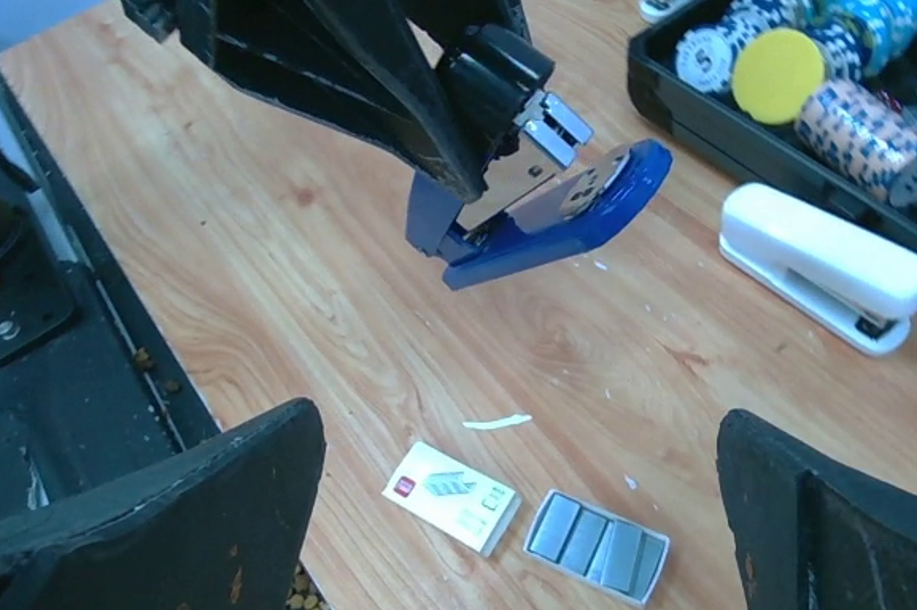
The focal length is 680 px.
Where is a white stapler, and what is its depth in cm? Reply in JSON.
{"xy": [852, 277], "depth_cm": 30.3}
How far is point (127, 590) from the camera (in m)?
0.081
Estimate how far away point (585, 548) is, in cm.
29.1
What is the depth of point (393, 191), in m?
0.426
